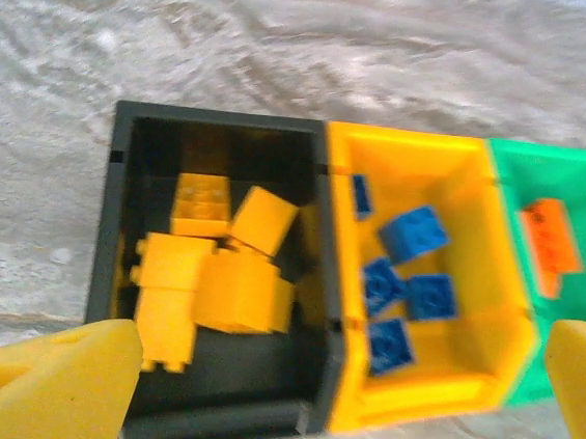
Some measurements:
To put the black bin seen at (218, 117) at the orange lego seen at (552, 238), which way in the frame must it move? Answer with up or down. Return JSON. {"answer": "down"}
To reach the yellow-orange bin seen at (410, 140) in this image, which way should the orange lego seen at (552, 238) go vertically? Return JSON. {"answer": "up"}
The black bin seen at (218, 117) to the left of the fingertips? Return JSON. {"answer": true}
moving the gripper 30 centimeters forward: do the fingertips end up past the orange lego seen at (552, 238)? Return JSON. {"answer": true}
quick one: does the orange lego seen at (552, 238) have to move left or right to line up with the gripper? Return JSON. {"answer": "left"}
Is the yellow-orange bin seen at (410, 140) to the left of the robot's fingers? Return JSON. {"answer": false}
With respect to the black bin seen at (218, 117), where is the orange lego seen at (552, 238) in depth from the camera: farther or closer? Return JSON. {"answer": "farther"}
